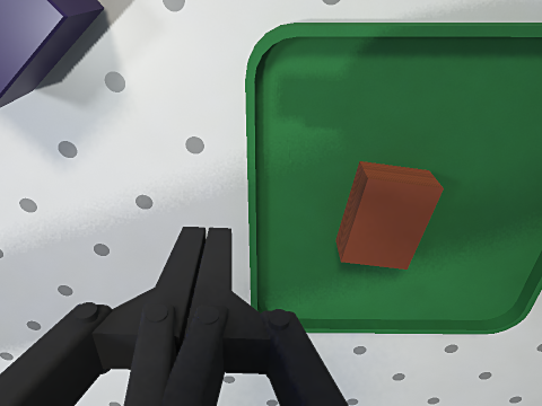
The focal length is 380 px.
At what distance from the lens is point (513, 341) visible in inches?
11.16

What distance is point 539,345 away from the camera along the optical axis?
286 mm

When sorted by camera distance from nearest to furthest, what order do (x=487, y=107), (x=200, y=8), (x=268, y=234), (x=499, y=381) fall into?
(x=200, y=8) < (x=487, y=107) < (x=268, y=234) < (x=499, y=381)

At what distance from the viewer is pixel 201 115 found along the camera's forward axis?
191mm

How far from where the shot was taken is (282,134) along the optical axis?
7.63 inches

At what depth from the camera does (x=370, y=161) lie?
7.96 inches

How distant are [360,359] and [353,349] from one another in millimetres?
14

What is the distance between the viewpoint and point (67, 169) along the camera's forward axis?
0.679 feet

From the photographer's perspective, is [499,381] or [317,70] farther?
[499,381]

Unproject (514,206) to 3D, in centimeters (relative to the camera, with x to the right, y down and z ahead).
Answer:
(13.8, 0.2, 21.8)

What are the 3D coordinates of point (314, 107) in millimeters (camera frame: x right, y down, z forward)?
(21, -47, 187)

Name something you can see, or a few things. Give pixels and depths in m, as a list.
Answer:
- block (386, 214): 0.196 m
- tray (443, 118): 0.190 m

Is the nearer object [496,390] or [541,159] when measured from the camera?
[541,159]

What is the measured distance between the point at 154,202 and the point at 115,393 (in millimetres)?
200

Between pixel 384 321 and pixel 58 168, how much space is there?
8.99 inches

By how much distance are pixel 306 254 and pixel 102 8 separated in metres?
0.167

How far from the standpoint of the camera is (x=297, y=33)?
6.33 inches

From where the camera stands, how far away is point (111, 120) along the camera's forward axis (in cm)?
19.2
